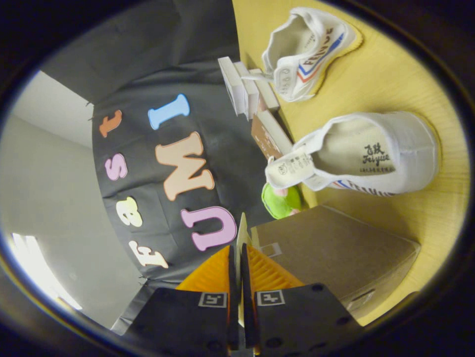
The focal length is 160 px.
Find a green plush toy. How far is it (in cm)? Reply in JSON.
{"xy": [283, 204], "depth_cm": 44.4}
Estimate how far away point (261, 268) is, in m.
0.100
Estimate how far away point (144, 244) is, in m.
1.070
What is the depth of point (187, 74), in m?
0.827
